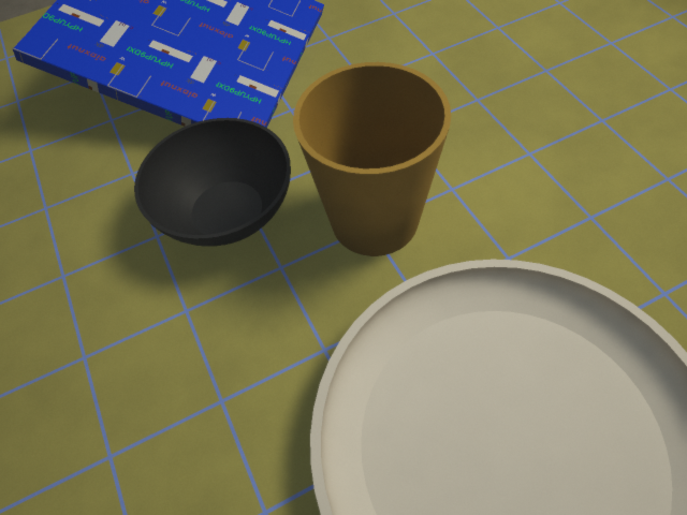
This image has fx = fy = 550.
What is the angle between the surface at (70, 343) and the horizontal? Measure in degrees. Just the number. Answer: 0
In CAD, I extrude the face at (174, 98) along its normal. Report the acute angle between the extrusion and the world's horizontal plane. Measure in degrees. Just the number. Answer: 71
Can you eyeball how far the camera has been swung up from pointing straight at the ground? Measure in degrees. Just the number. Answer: 33
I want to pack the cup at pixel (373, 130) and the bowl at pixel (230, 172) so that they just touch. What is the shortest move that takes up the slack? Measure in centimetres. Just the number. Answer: 1.6
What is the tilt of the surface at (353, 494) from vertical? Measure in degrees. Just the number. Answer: 65
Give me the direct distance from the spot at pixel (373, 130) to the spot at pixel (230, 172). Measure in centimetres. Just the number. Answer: 10.0
